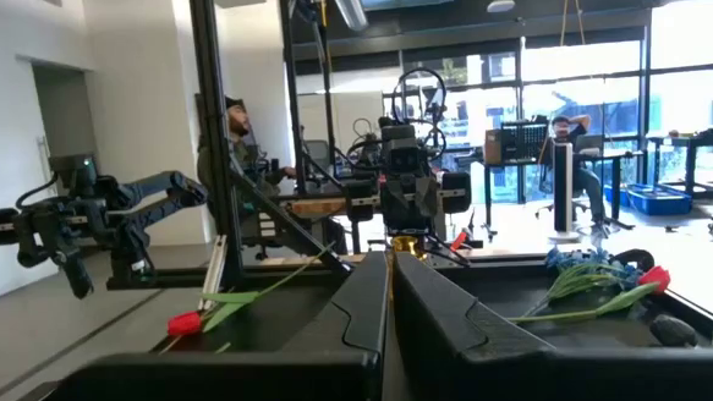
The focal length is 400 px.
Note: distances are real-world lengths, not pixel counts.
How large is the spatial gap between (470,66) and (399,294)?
526.9cm

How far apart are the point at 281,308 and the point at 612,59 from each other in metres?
5.449

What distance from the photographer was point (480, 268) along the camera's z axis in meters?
0.755

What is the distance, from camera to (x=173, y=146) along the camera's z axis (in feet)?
12.536

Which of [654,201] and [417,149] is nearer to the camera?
[417,149]

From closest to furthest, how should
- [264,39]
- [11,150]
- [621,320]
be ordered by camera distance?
[621,320] < [11,150] < [264,39]

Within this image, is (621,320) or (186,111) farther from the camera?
(186,111)

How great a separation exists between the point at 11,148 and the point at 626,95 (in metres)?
6.220

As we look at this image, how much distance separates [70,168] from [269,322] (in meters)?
0.429

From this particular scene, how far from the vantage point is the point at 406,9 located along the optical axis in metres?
4.895

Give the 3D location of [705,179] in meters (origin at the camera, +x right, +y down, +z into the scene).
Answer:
(3.842, -0.235, 4.317)

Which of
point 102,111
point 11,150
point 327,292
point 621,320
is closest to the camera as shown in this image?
point 621,320

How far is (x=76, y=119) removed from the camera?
3.706 m

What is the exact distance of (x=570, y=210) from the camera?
3957 millimetres

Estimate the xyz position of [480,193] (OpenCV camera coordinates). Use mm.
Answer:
(1439, -78, 4629)

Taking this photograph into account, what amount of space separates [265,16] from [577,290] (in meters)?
4.677

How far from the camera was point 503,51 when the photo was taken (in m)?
4.835

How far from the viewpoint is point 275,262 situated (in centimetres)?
90.9

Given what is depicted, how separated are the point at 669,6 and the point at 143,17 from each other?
18.690ft

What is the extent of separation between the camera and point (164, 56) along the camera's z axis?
3.731 m

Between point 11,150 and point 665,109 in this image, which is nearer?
point 11,150

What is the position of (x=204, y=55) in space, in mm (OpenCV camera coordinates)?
(-275, -263, 724)

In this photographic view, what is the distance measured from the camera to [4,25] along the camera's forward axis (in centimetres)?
312.5
